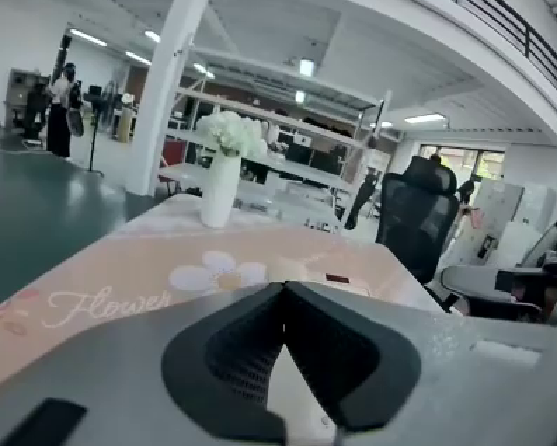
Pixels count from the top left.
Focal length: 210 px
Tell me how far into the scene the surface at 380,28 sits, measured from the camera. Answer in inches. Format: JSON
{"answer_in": 63.1}

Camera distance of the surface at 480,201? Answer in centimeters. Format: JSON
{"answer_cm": 278.8}

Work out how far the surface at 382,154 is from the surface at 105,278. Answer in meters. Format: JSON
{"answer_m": 5.341}

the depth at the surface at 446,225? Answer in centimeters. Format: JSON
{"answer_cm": 101.2}

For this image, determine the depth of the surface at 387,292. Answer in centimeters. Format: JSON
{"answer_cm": 43.8}

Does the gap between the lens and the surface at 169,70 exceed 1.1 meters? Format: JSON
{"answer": true}

